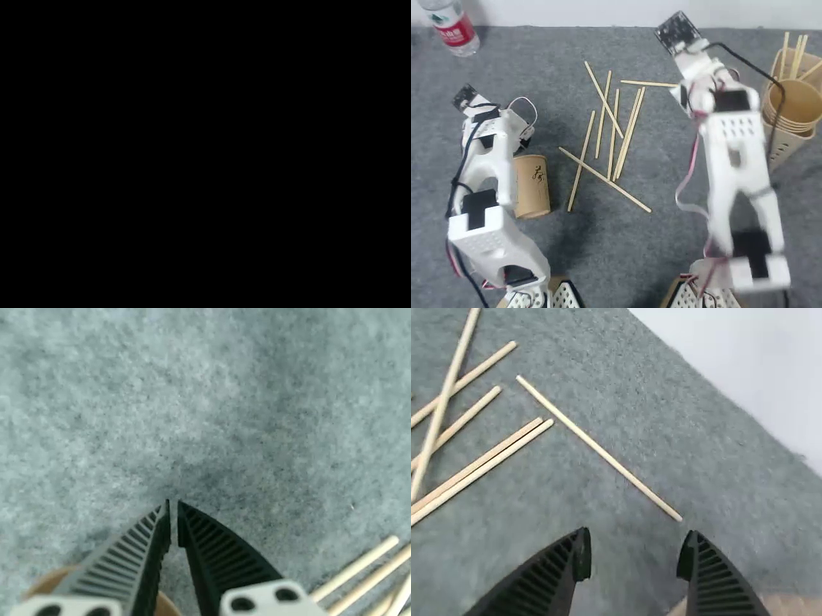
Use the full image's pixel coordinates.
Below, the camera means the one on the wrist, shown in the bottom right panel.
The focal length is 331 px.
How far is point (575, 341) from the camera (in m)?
0.344
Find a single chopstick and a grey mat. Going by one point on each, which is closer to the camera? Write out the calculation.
Single chopstick: pixel (597, 447), depth: about 32.2 cm
Grey mat: pixel (487, 528), depth: about 27.3 cm
Depths: 27.3 < 32.2
Answer: grey mat
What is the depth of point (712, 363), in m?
0.391
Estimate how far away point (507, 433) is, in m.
0.297
